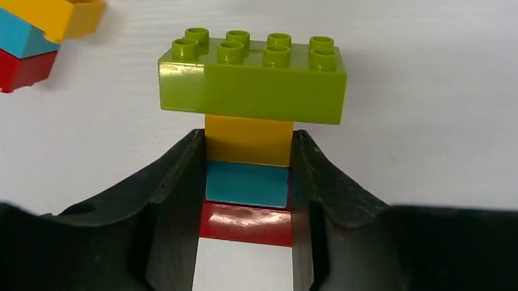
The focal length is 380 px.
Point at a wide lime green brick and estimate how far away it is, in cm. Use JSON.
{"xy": [278, 80], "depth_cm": 12.3}
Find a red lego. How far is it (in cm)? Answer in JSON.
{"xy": [229, 222], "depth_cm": 14.7}
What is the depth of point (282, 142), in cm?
13.4
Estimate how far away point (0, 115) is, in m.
0.226
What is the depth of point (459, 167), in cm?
20.3
